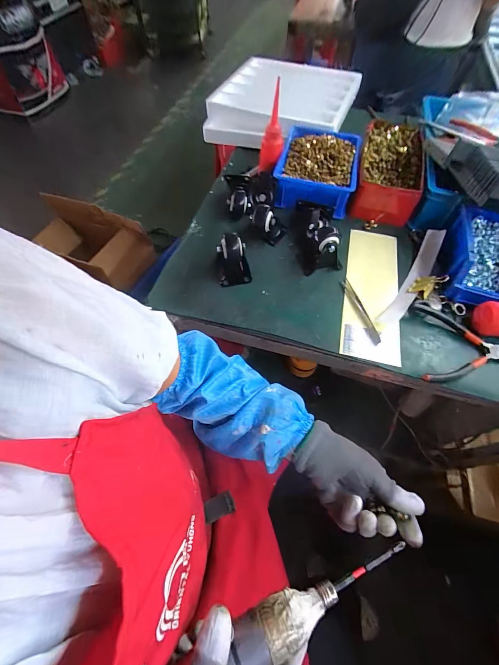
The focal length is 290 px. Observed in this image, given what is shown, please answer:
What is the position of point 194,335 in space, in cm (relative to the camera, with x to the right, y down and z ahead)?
(-6.9, 0.4, 36.1)

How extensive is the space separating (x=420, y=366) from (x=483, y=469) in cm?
63.4

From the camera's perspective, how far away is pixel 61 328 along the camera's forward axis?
0.563 feet

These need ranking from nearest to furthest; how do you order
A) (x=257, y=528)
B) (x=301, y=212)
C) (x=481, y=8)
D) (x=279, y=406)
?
(x=279, y=406) → (x=257, y=528) → (x=301, y=212) → (x=481, y=8)

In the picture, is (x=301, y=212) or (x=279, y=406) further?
(x=301, y=212)

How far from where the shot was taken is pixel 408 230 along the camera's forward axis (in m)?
0.556

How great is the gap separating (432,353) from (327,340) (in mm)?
154

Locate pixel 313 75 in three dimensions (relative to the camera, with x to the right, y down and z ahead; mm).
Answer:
(167, -675, 754)

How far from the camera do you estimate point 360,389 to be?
972 millimetres

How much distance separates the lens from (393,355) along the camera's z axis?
41.4cm

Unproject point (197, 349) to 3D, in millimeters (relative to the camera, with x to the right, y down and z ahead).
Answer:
(-62, 20, 347)

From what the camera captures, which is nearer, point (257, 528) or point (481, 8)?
point (257, 528)

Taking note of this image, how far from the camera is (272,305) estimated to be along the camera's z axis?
0.459 m

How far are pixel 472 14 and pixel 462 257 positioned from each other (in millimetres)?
973

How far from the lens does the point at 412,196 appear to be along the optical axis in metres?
0.515

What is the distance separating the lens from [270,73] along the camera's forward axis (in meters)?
0.768

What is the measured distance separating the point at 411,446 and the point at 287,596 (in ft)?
2.167

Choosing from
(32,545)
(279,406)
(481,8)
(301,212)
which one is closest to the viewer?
(32,545)

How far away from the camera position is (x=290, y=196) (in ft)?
1.809

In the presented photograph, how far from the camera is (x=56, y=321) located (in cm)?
16.9

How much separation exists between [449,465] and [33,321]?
0.833 metres

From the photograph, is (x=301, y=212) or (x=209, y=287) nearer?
(x=209, y=287)

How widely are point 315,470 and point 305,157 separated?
566mm
